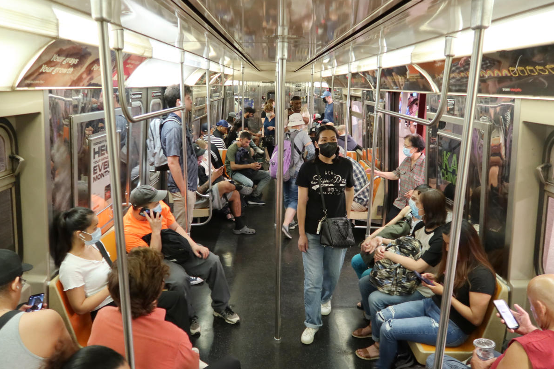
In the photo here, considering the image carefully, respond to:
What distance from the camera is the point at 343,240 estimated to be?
3.37 m

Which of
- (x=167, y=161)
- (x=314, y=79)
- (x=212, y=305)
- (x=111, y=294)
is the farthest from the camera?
(x=314, y=79)

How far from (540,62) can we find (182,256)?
300cm

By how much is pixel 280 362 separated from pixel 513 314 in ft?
5.87

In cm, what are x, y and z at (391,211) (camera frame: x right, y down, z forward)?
(149, 35, 555)

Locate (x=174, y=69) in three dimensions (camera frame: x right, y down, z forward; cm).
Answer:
(-155, -174, 649)

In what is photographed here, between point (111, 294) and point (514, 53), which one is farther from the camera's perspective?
point (514, 53)

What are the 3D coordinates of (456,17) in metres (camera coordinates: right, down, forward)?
(0.86, -0.80, 2.05)

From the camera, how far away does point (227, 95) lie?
14455 mm

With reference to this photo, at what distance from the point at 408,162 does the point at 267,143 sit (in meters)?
6.10

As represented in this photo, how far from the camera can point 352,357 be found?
3.47 m

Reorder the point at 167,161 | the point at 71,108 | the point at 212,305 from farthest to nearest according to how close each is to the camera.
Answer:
the point at 167,161 → the point at 212,305 → the point at 71,108

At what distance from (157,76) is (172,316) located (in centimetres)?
376

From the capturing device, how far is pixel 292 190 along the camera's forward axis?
562 cm

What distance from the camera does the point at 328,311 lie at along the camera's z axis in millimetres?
4108

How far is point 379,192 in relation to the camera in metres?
6.21

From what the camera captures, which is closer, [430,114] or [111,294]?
[111,294]

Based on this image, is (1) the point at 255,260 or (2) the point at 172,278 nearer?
(2) the point at 172,278

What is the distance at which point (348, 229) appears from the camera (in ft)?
11.1

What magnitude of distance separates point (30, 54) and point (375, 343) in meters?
3.18

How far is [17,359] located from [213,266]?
2283 millimetres

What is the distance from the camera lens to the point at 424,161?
16.1 feet

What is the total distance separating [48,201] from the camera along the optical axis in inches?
119
